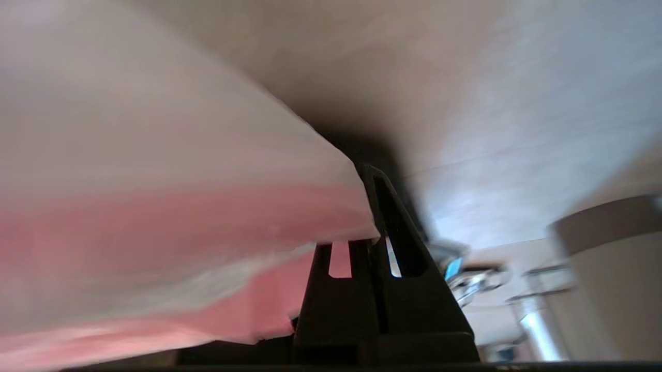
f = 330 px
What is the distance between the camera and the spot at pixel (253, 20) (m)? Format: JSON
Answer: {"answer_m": 0.385}
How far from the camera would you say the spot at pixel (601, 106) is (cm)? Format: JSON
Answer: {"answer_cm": 55.6}
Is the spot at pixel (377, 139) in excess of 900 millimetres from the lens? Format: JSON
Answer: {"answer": false}
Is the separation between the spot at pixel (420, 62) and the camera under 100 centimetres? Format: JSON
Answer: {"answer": true}
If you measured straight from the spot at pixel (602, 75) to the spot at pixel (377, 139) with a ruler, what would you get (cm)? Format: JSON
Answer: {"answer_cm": 35.4}
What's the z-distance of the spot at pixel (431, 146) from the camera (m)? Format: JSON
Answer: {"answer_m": 0.598}
